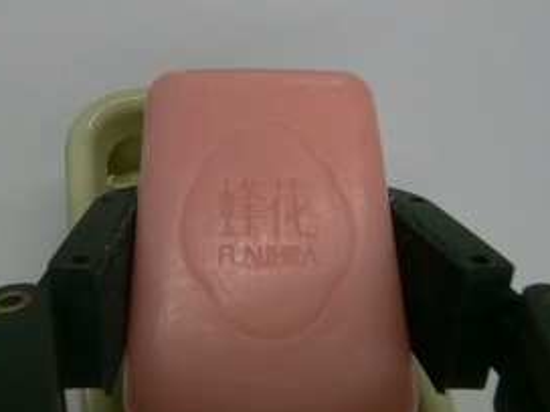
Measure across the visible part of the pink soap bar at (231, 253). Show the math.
True size ≈ 4.4 cm
Edge pixels: (136, 253), (393, 253)
Size in pixels = 393 - 136 = 257 px
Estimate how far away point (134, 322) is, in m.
0.072
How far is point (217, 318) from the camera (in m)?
0.069
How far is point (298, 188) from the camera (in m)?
0.075
